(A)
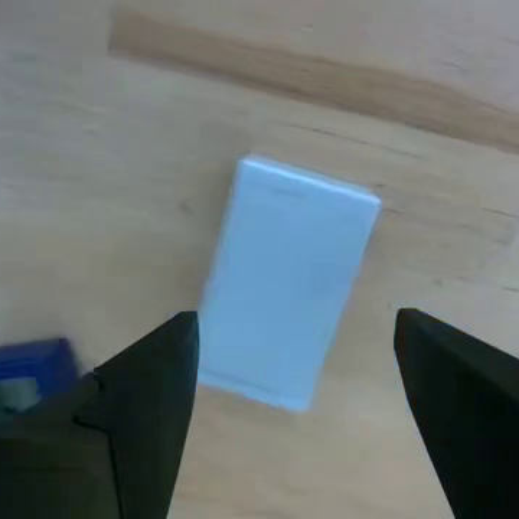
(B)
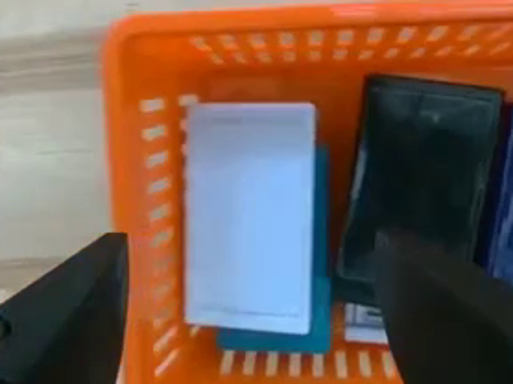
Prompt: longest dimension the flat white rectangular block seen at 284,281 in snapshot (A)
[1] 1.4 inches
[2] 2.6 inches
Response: 2

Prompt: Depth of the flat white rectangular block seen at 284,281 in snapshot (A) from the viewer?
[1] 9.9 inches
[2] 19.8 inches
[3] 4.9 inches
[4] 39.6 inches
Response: 3

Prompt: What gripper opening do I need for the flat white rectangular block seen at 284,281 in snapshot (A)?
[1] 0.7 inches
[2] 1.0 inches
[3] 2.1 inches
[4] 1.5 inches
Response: 4

